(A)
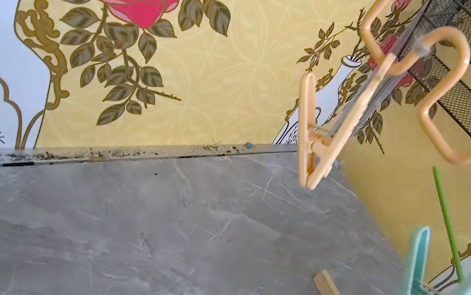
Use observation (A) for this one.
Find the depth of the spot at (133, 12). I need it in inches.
18.1 in.
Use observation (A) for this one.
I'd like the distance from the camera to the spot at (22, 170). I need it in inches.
18.6 in.
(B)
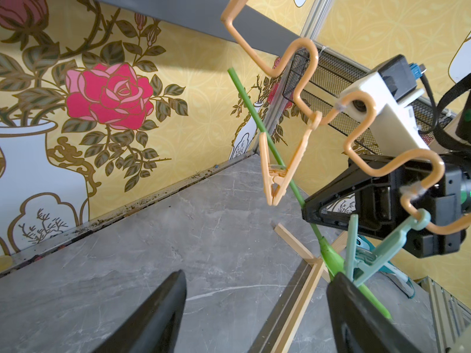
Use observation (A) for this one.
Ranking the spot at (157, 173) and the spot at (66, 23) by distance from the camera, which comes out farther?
The spot at (157, 173).
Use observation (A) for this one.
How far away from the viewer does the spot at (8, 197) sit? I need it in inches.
17.3 in.
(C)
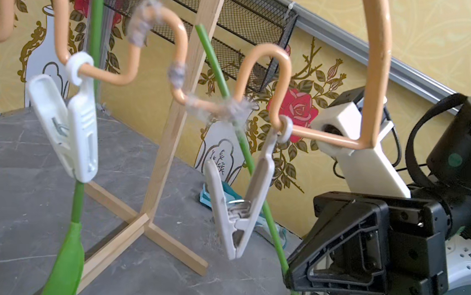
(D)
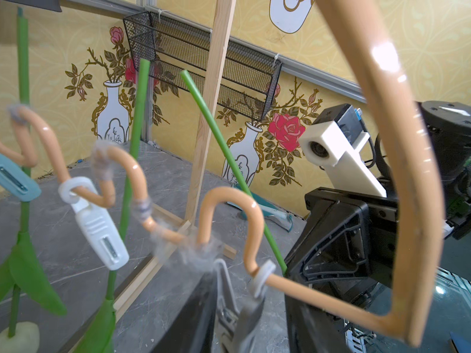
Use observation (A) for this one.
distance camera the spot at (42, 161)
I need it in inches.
19.5 in.
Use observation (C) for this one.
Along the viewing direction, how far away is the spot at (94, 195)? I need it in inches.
20.2 in.
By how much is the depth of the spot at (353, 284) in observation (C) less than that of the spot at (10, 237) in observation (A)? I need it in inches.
8.1 in.
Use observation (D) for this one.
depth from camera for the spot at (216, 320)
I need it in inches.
3.8 in.
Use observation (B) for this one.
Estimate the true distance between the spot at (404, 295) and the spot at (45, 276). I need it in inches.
31.9 in.
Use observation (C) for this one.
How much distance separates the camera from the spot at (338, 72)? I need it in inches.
24.8 in.
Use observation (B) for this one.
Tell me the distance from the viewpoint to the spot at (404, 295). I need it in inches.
20.7 in.
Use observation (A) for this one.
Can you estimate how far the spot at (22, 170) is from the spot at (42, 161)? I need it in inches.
1.1 in.
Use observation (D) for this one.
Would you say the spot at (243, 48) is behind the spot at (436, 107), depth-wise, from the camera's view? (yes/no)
Yes.
